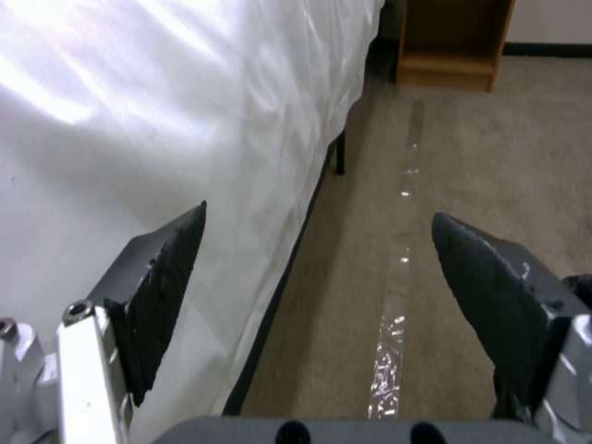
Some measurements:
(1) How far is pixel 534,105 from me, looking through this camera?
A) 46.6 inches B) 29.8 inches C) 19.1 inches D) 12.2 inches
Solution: A
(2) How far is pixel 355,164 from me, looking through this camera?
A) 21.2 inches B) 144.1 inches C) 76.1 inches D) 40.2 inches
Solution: D
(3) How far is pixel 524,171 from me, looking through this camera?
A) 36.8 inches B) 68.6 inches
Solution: A
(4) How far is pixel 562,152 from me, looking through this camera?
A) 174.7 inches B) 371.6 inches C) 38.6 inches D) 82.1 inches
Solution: C
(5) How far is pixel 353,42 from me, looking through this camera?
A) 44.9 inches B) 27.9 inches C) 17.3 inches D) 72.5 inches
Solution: C
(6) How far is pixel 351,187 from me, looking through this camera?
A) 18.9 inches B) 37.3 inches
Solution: B
